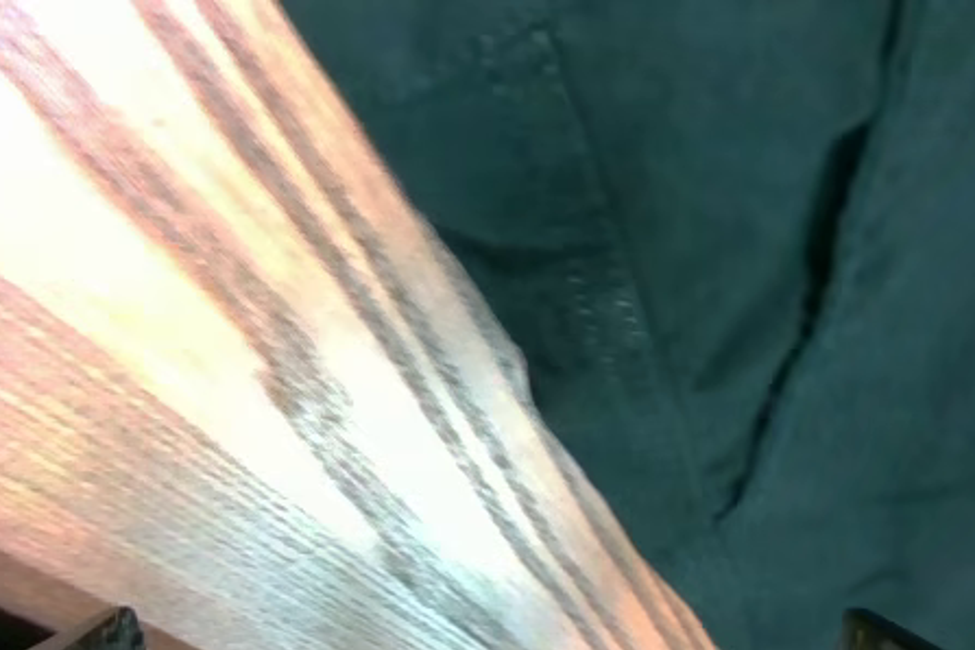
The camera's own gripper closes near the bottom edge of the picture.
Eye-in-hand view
The lateral shift required before the jaws line up with the dark cloth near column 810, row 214 is 6 cm right.
Depth-wise, along the approach, the dark cloth lies in front of the fingers by 7 cm.
Viewed through the wrist-mounted camera, the dark cloth is displaced vertically from the gripper's boresight by 4 cm up.
